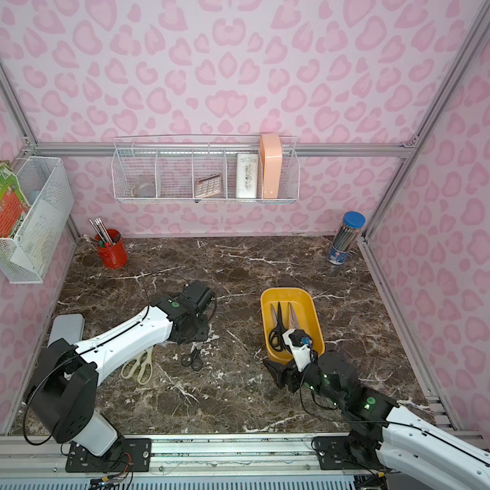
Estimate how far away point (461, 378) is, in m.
0.84
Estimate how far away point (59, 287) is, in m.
1.13
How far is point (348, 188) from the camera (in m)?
1.11
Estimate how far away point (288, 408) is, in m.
0.82
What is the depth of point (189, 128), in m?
0.95
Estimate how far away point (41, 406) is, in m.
0.45
